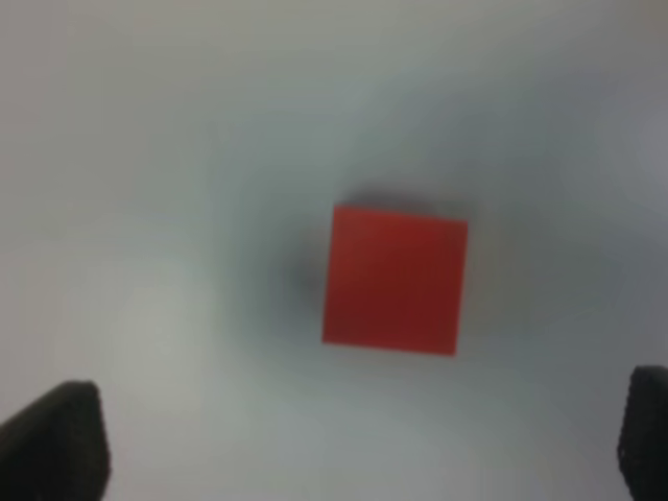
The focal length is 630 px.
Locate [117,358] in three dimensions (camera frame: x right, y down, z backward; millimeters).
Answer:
(-74, 36, -217)

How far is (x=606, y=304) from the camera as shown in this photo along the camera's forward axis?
0.716 ft

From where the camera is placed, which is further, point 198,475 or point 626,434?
point 198,475

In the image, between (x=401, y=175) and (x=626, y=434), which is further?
(x=401, y=175)

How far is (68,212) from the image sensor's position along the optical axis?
21.6cm

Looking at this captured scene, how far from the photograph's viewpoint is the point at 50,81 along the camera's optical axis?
8.48 inches

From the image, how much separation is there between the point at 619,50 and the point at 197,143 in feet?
0.48

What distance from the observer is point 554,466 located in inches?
8.64

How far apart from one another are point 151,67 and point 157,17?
0.02m

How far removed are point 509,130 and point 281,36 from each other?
0.08 meters

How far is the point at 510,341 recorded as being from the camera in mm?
218

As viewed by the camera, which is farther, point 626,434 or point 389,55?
point 389,55

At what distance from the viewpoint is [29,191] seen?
21.6cm

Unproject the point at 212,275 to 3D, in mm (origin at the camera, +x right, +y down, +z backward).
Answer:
(-42, 8, -217)

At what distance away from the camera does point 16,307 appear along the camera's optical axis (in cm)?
21.6

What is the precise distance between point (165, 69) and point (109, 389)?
0.11 m

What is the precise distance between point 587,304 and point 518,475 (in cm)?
6.3

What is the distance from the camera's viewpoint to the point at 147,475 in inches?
8.59

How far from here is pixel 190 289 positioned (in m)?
0.22

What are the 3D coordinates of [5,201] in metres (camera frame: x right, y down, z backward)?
(-0.111, -0.017, -0.216)

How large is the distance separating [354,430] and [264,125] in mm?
109
